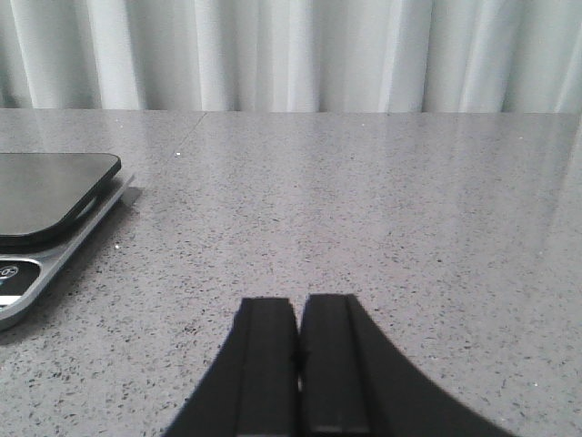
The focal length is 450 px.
Question: hey which is further back, the spot at [94, 149] or the spot at [260, 197]
Answer: The spot at [94, 149], I'd say.

Question: depth from camera for the spot at [465, 424]
Answer: Approximately 65 mm.

Question: From the camera, how far is the spot at [554, 203]?
Answer: The camera is 387 mm from the spot at [554, 203].

